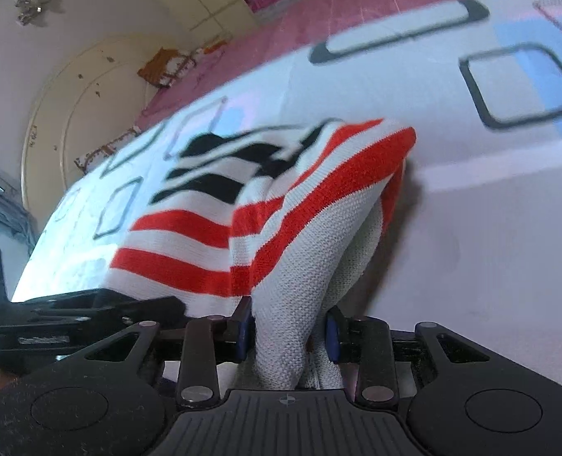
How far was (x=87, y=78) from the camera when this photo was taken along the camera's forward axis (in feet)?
4.38

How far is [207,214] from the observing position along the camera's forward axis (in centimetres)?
21.3

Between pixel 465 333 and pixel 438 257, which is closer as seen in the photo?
pixel 465 333

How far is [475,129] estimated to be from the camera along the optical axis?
181 millimetres

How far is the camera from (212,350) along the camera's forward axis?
0.08 m

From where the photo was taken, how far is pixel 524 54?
0.598 feet

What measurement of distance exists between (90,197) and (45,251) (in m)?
0.23

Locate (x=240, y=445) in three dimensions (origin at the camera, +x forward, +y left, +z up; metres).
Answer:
(0.043, 0.007, -0.037)

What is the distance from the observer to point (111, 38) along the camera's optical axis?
4.871ft

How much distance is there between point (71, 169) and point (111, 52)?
843 mm

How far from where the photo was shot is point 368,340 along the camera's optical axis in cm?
8.0

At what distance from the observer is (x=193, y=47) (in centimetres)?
212.5

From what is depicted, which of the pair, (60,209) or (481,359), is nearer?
(481,359)

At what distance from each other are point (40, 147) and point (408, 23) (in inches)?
60.66

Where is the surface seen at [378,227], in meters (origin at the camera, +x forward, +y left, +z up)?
(0.125, -0.041, 0.000)

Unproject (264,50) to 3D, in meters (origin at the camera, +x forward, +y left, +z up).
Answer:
(1.277, 0.084, 0.839)

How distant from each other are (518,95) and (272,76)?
1.055 feet

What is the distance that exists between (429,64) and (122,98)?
1.80 meters

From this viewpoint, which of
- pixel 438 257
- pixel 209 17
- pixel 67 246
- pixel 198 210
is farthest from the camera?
pixel 209 17

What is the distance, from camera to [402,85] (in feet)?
0.81

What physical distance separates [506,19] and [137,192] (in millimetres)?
561

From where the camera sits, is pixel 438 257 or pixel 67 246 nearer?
pixel 438 257

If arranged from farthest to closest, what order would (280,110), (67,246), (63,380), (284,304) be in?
(67,246) → (280,110) → (284,304) → (63,380)
